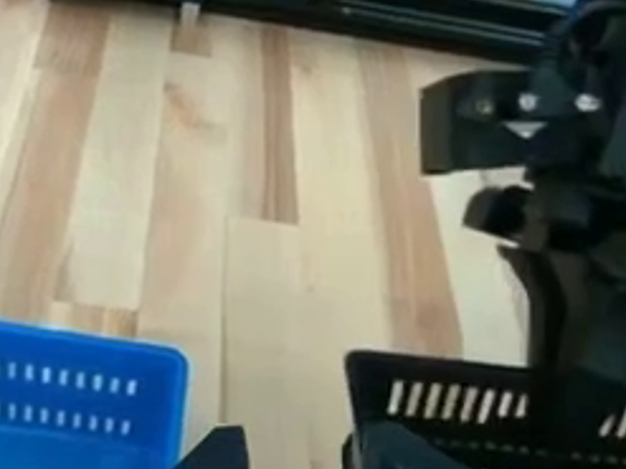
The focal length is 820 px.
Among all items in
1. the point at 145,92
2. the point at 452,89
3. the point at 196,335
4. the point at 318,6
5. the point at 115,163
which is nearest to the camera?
the point at 452,89

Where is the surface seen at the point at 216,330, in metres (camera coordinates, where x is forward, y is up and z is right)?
(0.422, -0.050, -0.051)

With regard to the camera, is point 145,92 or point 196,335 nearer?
point 196,335

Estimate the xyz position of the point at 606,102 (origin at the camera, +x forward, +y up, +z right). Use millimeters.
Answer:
(292, 43, 97)

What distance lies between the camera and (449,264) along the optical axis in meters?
0.503

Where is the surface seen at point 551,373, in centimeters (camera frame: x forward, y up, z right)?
(30.9, -5.2, 8.7)

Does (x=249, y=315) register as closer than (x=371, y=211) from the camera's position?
Yes

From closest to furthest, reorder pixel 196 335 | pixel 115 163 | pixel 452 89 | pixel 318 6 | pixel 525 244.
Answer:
pixel 452 89
pixel 525 244
pixel 196 335
pixel 115 163
pixel 318 6

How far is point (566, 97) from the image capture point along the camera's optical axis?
288mm

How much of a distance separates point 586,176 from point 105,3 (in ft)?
1.414

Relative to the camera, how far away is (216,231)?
1.550 ft

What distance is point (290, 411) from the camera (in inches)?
15.67

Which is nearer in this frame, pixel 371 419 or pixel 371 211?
pixel 371 419

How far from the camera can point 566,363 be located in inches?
11.89

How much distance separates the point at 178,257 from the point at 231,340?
62mm

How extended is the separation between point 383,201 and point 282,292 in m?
0.111

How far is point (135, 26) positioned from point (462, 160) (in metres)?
0.375

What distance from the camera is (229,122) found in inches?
21.51

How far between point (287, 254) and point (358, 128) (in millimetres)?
141

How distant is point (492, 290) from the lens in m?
0.497

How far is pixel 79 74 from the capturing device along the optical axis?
1.786 feet

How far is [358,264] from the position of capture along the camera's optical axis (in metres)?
0.483

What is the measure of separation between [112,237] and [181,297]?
5.5cm
